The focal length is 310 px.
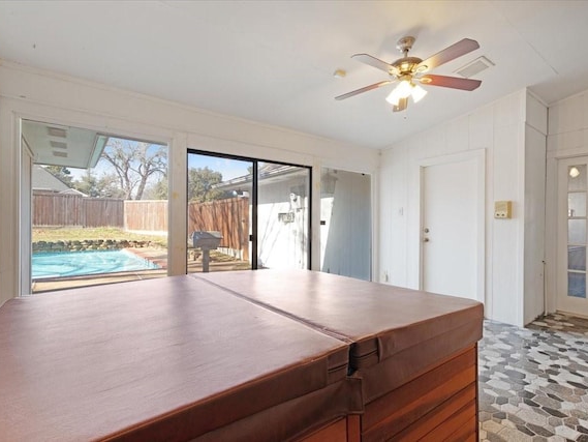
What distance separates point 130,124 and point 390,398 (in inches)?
124

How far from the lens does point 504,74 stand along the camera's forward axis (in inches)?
120

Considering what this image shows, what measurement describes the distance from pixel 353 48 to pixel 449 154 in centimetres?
228

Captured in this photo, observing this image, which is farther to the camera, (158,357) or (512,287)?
(512,287)

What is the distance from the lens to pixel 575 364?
7.90 ft

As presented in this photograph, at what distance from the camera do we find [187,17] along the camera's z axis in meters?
2.17

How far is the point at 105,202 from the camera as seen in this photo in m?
3.02

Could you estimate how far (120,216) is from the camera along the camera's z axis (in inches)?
122

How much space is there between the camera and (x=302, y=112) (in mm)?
3678

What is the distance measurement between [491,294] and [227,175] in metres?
3.48

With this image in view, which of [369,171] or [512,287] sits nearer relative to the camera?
[512,287]

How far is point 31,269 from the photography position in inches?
112

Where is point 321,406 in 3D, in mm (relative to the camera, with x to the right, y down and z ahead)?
(64, 421, 703)

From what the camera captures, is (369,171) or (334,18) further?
(369,171)

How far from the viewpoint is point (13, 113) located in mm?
2523

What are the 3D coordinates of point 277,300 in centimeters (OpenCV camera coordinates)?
(-7, 32, 125)

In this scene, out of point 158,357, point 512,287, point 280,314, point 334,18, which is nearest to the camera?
point 158,357

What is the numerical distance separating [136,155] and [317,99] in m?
1.99

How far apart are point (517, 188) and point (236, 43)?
3.30m

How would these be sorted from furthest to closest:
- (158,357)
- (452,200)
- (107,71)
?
(452,200)
(107,71)
(158,357)

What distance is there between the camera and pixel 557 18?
2.34 metres

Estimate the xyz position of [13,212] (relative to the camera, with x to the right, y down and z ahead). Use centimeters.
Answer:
(-222, -7, 252)

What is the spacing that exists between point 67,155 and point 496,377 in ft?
13.9
